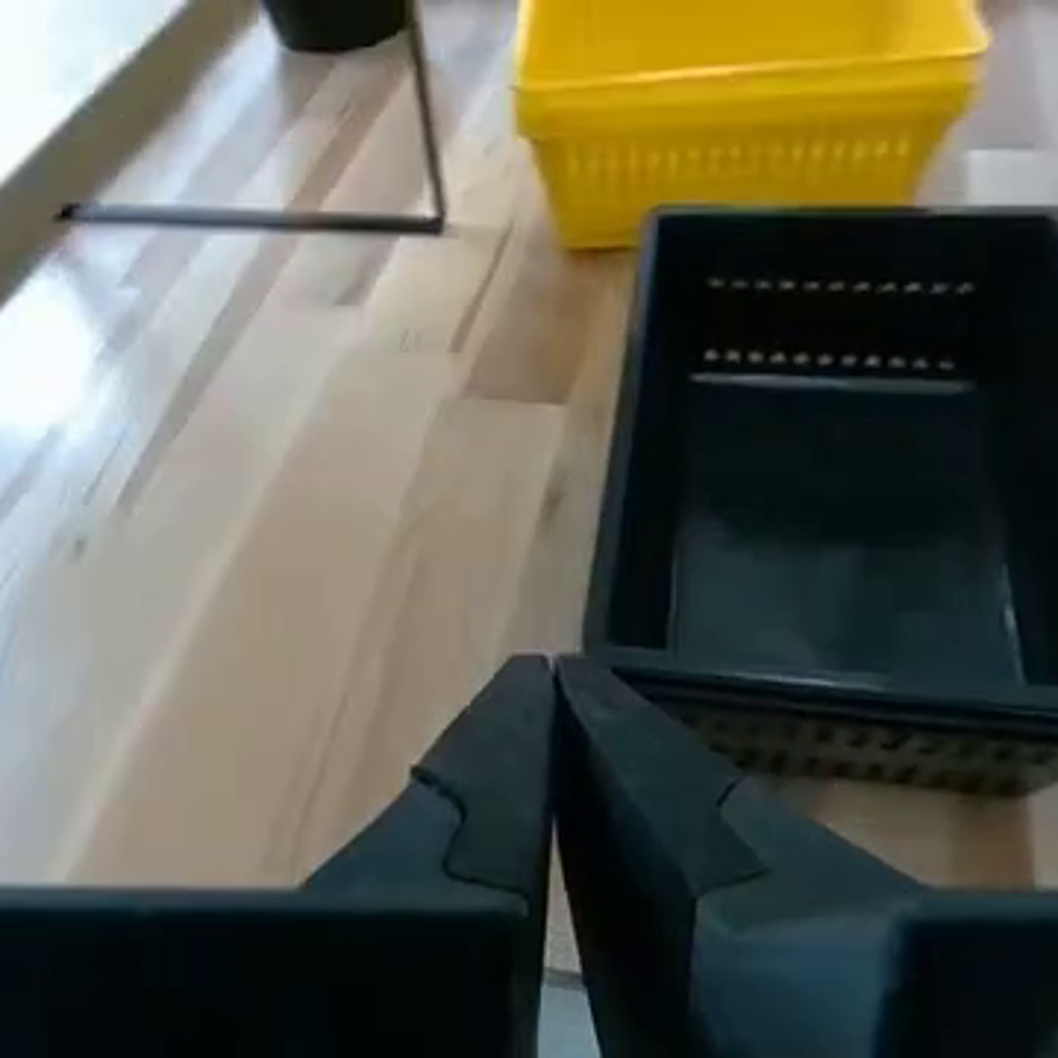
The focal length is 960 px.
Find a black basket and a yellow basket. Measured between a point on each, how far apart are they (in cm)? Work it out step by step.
Black basket: pixel (897, 598), depth ≈ 25.0 cm
Yellow basket: pixel (695, 101), depth ≈ 31.7 cm
Offset in the image plane ≈ 16.6 cm
Depth offset = 31.7 - 25.0 = 6.7 cm
Straight-line distance = sqrt(offset in the image plane^2 + depth offset^2) = sqrt(16.6^2 + 6.7^2) = 17.9 cm
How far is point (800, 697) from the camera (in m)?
0.189
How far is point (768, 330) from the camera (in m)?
0.290
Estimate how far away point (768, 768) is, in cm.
23.0
